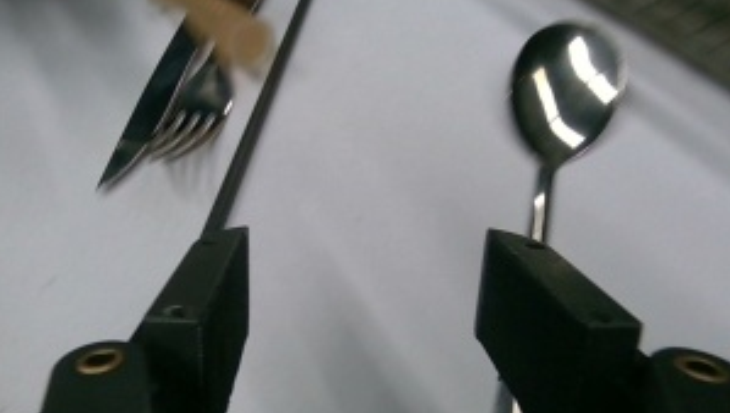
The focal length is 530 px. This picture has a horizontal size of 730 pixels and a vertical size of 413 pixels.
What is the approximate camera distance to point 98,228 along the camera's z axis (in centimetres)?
18.1

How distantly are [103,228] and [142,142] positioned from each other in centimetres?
3.7

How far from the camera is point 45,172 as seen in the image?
7.75 inches

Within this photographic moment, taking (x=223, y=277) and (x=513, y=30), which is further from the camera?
(x=513, y=30)

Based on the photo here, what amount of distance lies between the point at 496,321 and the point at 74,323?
0.439 feet

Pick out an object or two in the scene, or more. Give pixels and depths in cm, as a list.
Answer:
- steel spoon [567,86]: 18.5 cm

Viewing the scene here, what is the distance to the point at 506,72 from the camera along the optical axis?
21.1 cm

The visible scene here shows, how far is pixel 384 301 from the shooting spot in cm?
16.0

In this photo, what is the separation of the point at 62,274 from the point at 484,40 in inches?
7.19

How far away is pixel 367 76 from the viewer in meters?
0.214

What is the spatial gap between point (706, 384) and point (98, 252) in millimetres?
172

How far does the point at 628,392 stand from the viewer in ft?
0.238

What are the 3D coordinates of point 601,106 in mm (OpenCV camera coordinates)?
(78, -33, 186)

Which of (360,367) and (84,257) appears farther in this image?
(84,257)

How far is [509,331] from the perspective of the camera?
93mm

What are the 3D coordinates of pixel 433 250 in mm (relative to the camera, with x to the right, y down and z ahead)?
(21, 14, 169)

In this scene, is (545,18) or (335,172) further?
(545,18)

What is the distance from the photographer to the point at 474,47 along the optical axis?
8.64 inches
